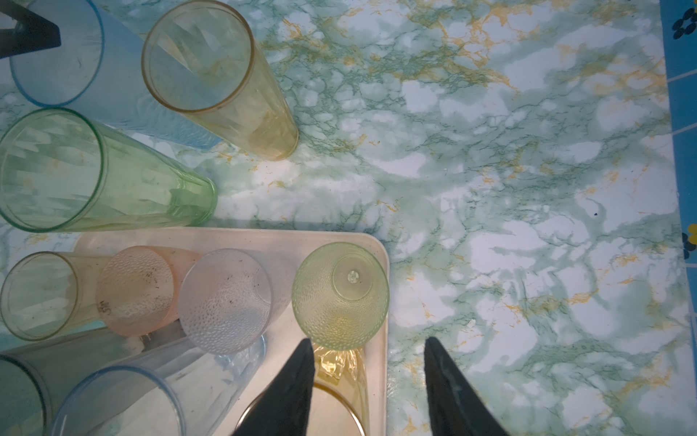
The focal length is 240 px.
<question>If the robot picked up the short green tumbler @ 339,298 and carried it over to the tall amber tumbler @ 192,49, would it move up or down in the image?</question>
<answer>Up</answer>
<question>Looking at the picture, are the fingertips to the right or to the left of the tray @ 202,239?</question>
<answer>Right</answer>
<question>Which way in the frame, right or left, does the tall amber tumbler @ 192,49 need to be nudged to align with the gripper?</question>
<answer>Right</answer>
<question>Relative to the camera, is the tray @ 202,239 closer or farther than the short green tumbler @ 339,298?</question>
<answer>Farther</answer>
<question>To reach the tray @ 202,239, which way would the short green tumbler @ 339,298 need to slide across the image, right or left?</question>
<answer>Left</answer>
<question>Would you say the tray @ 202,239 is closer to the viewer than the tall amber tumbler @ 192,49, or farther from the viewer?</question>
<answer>Farther</answer>
